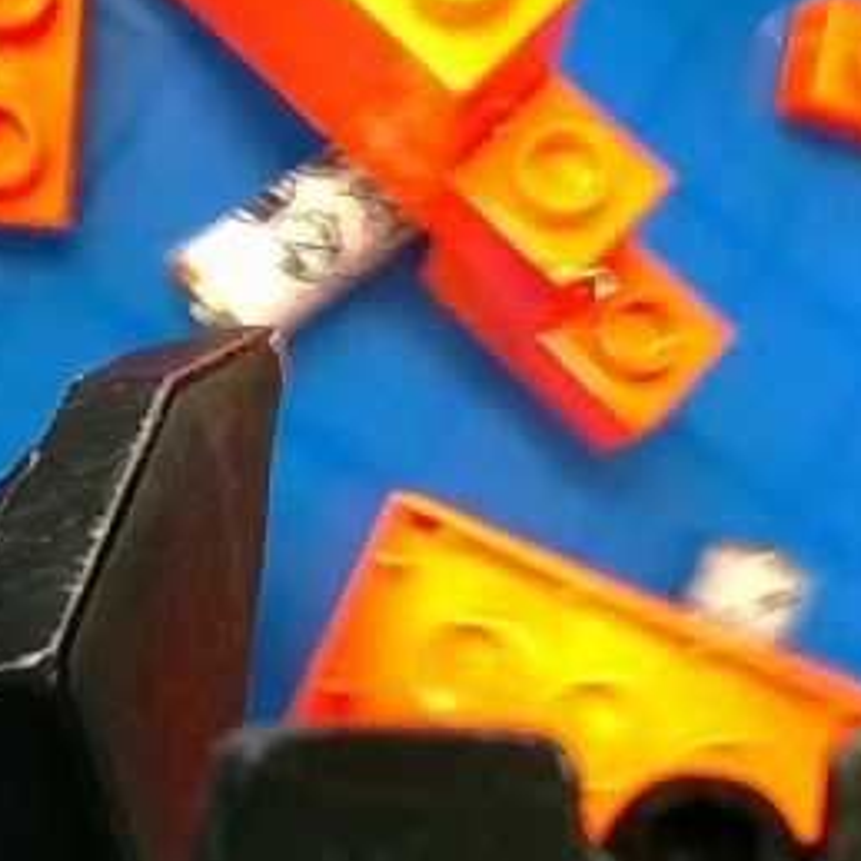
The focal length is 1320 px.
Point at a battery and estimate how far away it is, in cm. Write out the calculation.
Pixel: (320, 224)
Endpoints: (195, 315), (379, 190)
Size in the image = √((379 − 195)² + (315 − 190)²) = 222 px
Physical size ≈ 2.5 cm
Distance = focal length × physical size / size in the image = 1320 × 2.5 / 222 = 14.9 cm
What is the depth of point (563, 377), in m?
0.149
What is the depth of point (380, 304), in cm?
15.8
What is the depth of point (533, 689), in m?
0.141
